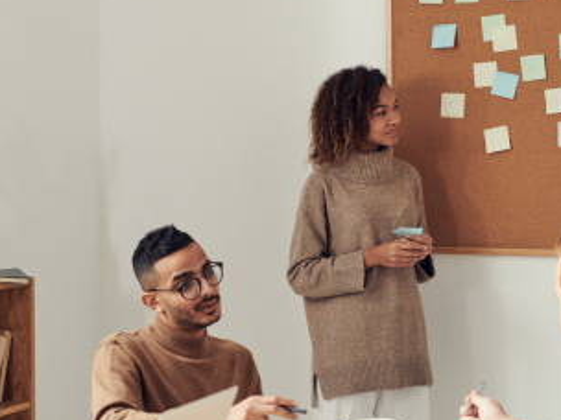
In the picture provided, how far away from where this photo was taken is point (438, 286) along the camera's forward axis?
3.75m

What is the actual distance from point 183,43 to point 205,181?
0.49 meters

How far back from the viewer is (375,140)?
3553 mm

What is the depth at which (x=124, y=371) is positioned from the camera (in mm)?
2344

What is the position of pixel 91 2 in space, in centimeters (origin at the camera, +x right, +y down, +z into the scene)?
(-67, -74, 414)

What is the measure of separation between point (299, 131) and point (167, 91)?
520 millimetres

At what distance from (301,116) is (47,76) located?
870mm

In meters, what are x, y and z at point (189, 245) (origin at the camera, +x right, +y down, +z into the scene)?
(-0.20, 0.08, 2.53)

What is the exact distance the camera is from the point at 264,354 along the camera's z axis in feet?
13.2

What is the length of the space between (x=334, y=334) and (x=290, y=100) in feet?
2.87

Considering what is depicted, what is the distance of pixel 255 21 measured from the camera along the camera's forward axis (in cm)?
396

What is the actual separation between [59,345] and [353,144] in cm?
128

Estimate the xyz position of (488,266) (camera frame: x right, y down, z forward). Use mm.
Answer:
(677, 183, 3702)

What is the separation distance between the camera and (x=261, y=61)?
3.96 m

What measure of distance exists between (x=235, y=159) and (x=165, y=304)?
156cm

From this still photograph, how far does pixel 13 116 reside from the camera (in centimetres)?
376

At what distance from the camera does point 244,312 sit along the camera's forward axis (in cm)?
403

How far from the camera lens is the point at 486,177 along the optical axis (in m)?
3.69
